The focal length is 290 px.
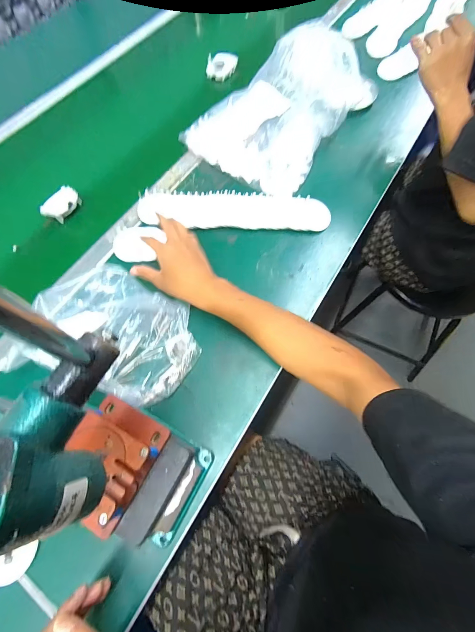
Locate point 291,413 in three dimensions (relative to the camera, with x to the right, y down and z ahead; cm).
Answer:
(19.5, 35.5, 104.3)

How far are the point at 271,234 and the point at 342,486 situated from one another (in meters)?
0.45

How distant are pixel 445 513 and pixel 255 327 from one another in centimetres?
24.9

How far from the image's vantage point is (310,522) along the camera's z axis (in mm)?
442

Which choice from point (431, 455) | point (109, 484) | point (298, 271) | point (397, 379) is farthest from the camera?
point (397, 379)

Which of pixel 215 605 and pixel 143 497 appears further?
pixel 215 605

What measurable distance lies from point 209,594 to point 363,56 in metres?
1.13

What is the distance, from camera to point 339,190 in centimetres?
53.3

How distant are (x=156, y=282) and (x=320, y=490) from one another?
1.413 ft

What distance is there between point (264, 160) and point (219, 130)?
0.11 m

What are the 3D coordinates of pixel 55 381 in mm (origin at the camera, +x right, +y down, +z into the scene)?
(-113, 41, 179)

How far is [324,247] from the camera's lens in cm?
48.5

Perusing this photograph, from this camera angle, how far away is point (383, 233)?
27.86 inches

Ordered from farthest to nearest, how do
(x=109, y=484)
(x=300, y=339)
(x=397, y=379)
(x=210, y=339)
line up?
(x=397, y=379) > (x=210, y=339) > (x=300, y=339) > (x=109, y=484)

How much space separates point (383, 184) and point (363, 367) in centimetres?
38.4

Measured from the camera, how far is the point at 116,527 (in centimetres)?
28.3

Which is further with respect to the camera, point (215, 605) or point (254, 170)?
point (254, 170)

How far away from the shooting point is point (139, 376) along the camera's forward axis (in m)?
0.40

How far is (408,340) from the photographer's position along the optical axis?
44.56 inches

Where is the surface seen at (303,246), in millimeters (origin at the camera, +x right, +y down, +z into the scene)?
(112, -119, 490)

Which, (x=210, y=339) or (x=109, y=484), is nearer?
(x=109, y=484)

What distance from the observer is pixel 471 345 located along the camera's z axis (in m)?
1.04

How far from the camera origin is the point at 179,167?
57.5cm
